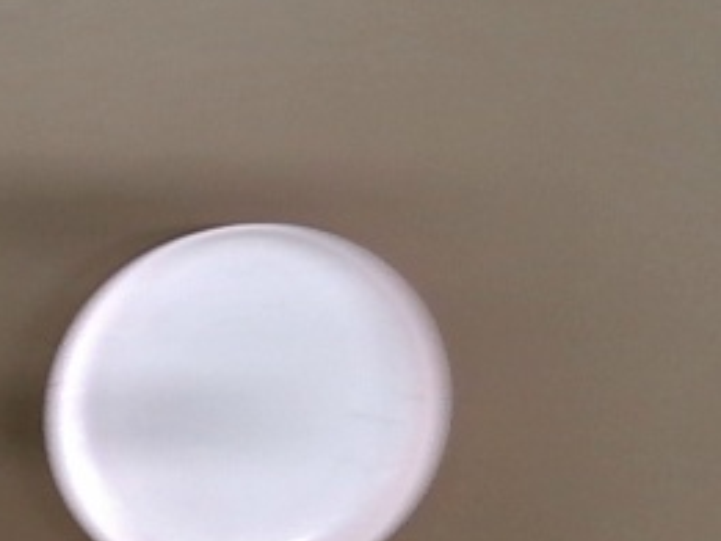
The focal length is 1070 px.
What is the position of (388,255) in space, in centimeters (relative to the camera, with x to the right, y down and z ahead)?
(1.2, -0.7, 52.1)

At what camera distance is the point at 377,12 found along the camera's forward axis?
1.629ft

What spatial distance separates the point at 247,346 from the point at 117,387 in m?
0.065

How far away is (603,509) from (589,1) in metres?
0.254

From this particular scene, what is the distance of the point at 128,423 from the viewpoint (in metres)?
0.503

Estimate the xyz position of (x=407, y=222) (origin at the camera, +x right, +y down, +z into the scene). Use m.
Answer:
(0.020, -0.022, 0.520)

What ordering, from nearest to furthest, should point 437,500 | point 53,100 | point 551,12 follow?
point 53,100 < point 551,12 < point 437,500

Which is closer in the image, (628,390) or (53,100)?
(53,100)

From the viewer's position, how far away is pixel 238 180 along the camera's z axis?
1.626 ft

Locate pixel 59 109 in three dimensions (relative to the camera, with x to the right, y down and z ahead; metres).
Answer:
(-0.134, -0.073, 0.468)

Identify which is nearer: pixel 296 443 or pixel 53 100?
pixel 53 100

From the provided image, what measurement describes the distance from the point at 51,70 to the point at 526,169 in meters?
0.226

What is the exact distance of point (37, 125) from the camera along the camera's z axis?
46.7cm

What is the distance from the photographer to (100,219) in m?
0.483

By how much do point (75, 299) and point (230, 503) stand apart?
12.8cm

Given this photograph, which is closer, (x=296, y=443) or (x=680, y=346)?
(x=296, y=443)

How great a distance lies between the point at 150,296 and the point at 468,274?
15.3 centimetres

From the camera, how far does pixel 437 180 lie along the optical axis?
520mm

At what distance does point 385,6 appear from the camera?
497 mm

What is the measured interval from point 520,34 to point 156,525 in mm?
288

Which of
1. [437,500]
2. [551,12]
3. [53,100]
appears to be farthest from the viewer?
[437,500]

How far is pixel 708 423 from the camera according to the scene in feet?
1.912

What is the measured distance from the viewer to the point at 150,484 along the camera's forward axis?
511 millimetres
